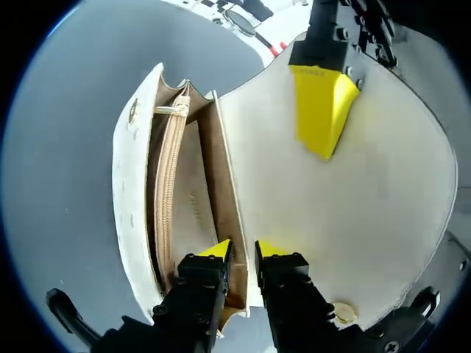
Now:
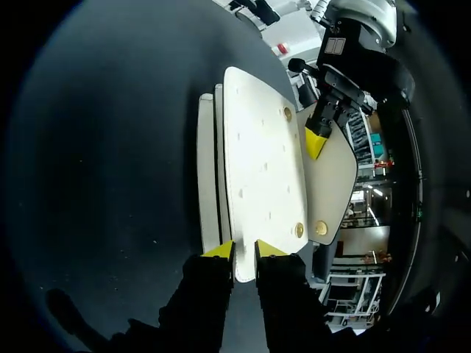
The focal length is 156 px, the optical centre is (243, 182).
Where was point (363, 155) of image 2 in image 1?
hidden
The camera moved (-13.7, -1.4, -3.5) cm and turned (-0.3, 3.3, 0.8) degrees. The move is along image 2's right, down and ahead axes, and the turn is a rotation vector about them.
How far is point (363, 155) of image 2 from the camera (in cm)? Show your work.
Match in image 1: hidden, so can't triangulate
Depth by eye ~ 197.0 cm
